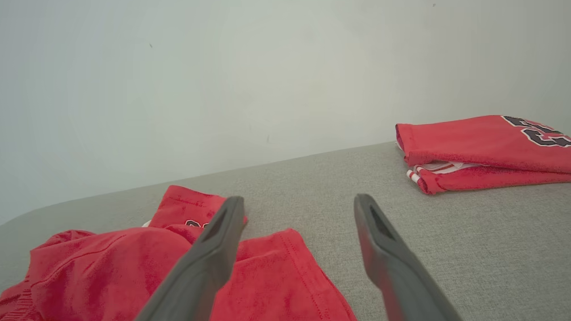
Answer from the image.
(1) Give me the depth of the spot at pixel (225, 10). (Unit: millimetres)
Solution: 608 mm.
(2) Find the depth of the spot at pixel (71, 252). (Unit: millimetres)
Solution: 259 mm.
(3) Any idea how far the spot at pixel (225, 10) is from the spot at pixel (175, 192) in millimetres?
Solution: 425 mm.
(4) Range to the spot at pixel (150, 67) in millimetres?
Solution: 661 mm.
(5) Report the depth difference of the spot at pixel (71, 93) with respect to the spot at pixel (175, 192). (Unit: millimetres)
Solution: 347 mm.
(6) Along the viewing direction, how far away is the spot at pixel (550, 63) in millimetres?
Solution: 564 mm.
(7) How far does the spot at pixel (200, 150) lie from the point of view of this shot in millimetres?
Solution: 716 mm.
